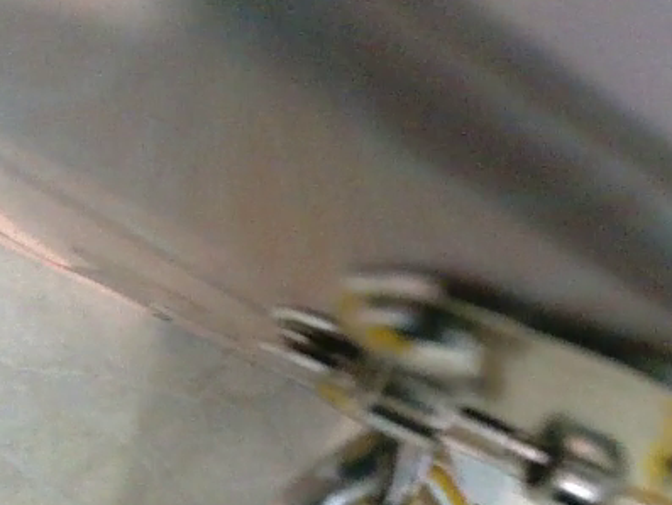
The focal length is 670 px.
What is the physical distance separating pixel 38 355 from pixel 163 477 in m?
0.023

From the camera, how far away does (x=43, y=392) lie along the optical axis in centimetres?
8.9

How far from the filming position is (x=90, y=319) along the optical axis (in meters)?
0.093

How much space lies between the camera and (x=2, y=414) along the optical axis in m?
0.087

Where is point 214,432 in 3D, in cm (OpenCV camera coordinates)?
(-1.7, 2.6, 9.4)

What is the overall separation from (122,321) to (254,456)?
0.088 ft

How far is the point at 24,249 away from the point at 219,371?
3.0 cm

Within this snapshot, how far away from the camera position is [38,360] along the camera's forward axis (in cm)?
9.0

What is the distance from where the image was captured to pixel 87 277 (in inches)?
3.53

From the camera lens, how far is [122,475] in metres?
0.090

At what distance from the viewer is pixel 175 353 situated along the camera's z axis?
95mm

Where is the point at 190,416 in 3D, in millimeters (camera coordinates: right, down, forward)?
(-21, 23, 94)

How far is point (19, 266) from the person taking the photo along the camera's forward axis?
0.091 meters

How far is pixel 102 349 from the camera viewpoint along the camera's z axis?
0.092m

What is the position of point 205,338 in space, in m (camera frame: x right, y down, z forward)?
(-0.018, 0.012, 0.095)
